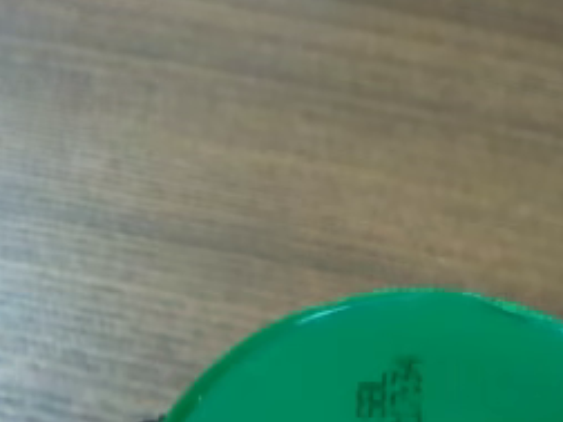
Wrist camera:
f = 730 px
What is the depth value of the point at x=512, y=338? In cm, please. 8.5 centimeters
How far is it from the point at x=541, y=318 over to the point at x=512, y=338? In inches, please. 0.2 inches
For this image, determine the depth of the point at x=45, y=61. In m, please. 0.233 meters
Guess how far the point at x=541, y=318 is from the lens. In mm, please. 86 millimeters
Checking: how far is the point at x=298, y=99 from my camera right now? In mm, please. 221 millimeters
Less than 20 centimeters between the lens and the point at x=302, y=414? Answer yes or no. yes
